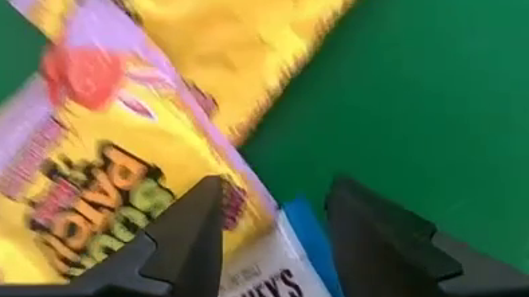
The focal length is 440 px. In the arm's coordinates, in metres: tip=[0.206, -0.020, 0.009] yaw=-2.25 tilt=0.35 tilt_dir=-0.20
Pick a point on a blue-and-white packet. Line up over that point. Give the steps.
Blue-and-white packet: at (265, 293)
Spot straight below the gripper: (284, 187)
Gap right in the picture ≈ -0.004 m
Gap up in the picture ≈ -0.025 m
Picture right, in the arm's axes = (cos(yaw), sin(yaw)) = (cos(-2.25), sin(-2.25)) = (-0.628, -0.778)
Picture up, in the arm's axes = (-sin(yaw), cos(yaw)) = (0.778, -0.628)
Move = gap right × picture right + gap up × picture up = -0.004 × (-0.628, -0.778) + (-0.025) × (0.778, -0.628) = (-0.017, 0.019) m
New position = tip + move = (0.206, -0.020) + (-0.017, 0.019) = (0.189, -0.001) m
Length of the move = √((-0.017)² + 0.019²) = 0.025 m
Lined up before the move (within 0.02 m)? 0.025 ≥ 0.02, so no
